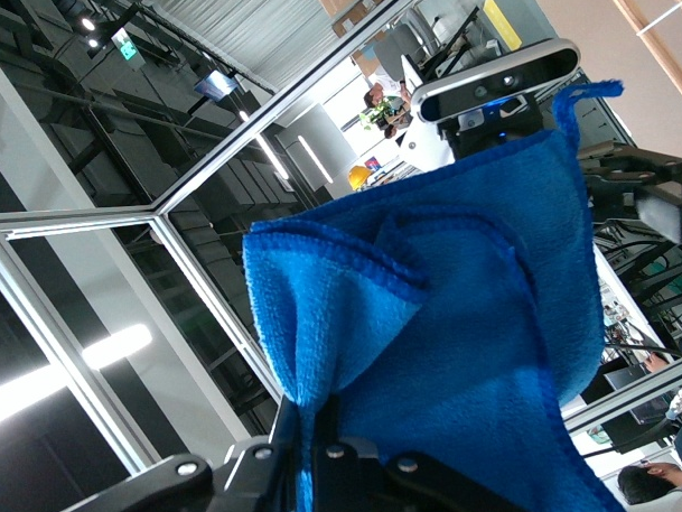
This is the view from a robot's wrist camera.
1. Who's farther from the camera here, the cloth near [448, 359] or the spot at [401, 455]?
The cloth near [448, 359]
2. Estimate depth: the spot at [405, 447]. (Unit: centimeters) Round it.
Approximately 14 cm
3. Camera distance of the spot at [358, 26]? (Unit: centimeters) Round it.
Approximately 101 cm
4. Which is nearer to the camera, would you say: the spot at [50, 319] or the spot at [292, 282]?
The spot at [292, 282]
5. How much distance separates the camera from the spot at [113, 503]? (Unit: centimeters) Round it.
Approximately 10 cm
